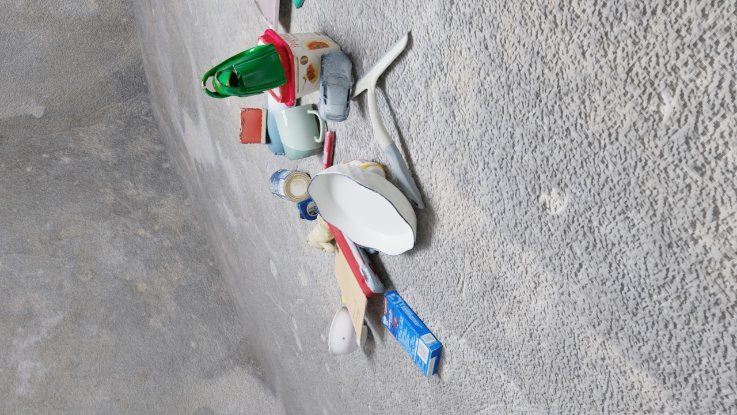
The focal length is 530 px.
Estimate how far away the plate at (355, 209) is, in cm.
89.6
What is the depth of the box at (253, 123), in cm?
130.5
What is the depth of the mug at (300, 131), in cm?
111.4
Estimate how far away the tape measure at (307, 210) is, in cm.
125.4
